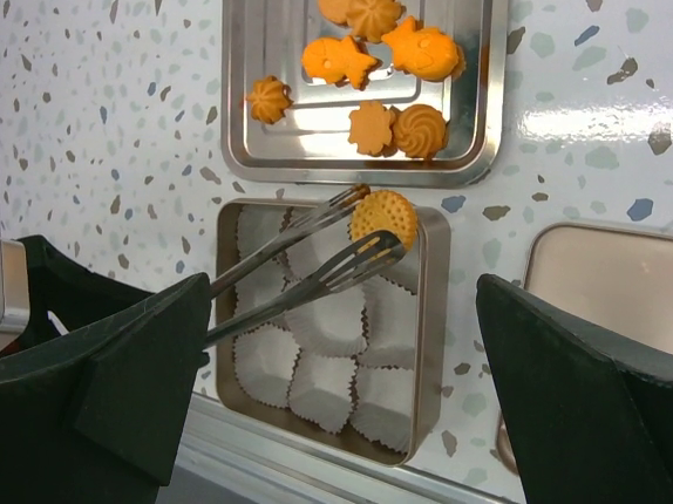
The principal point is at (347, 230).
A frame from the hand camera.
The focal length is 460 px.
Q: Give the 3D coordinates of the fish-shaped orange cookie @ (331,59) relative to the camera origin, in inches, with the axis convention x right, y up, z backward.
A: (-0.5, 5.4, -14.5)
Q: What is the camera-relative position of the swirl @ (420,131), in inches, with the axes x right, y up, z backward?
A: (2.1, 2.9, -13.4)
